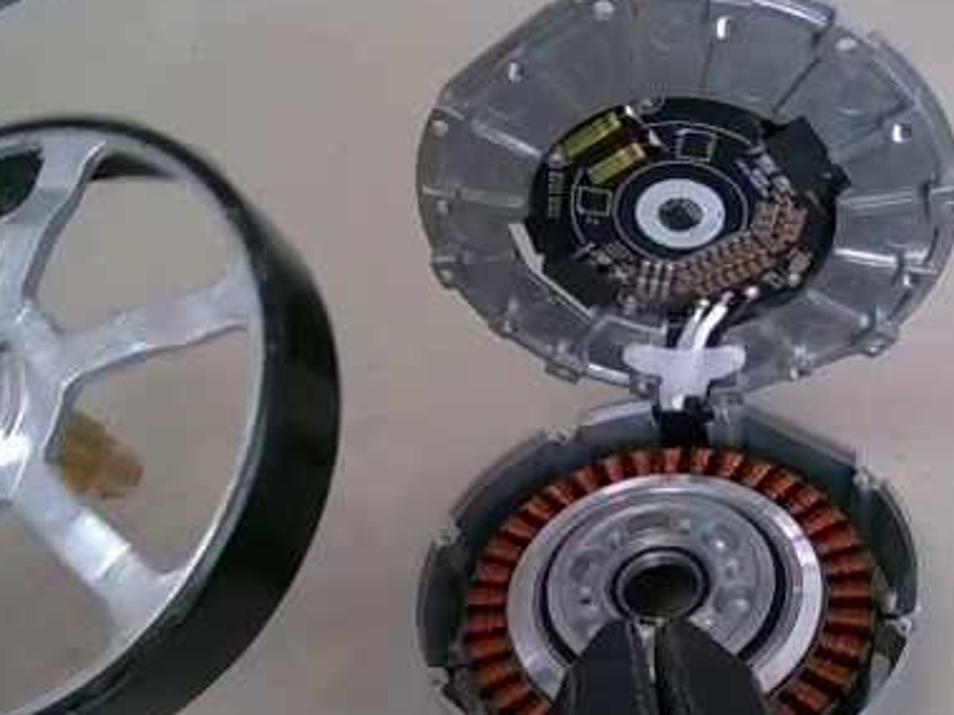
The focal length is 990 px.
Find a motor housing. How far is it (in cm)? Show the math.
Pixel: (668, 582)
Edges: (418, 583), (914, 574)
Size in the image = sqrt((914 - 418)^2 + (583 - 574)^2) = 496 px
Actual size: about 8.9 cm
Distance from the camera = focal length * actual size / size in the image = 990 * 8.9 / 496 = 17.8 cm
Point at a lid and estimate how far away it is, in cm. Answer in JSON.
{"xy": [688, 174], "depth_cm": 16.3}
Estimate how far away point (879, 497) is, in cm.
18.0
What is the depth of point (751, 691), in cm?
8.5
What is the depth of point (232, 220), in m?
0.112
